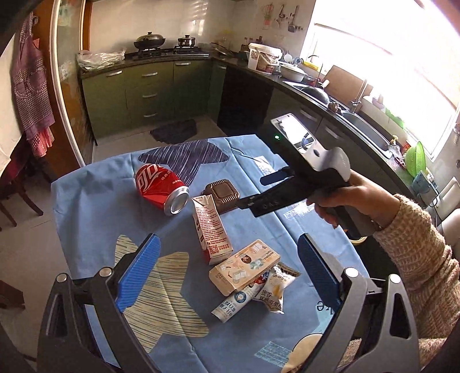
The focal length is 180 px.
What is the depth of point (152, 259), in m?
0.097
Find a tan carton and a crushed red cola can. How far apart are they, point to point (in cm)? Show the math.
Tan carton: at (243, 267), depth ≈ 26.6 cm
Crushed red cola can: at (158, 184), depth ≈ 32.1 cm
Gap across the image ≈ 20.8 cm
Depth gap = 32.1 − 26.6 = 5.5 cm
Straight-line distance = √(gap across the image² + depth gap²) = √(20.8² + 5.5²) = 21.5 cm
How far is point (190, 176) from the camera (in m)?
0.406
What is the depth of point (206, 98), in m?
1.764
